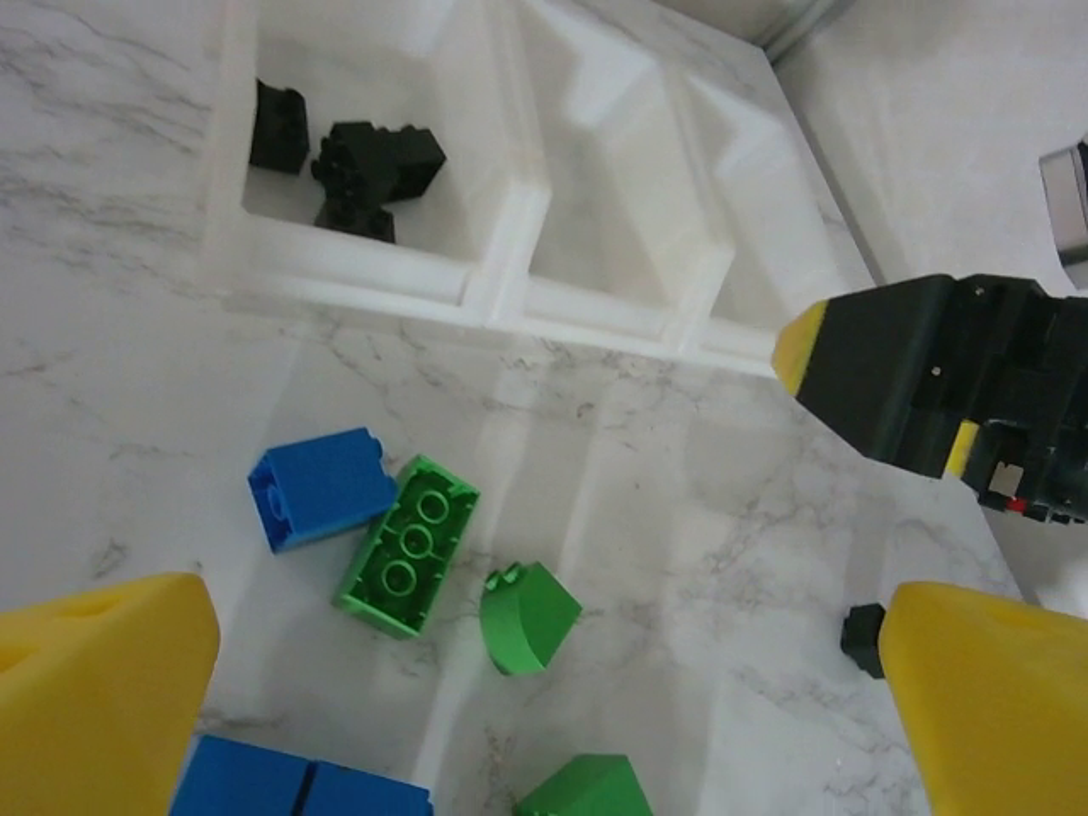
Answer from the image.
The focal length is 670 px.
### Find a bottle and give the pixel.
Not in frame

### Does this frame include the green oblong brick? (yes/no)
Yes

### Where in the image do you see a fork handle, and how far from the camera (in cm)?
Not visible

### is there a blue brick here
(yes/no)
Yes

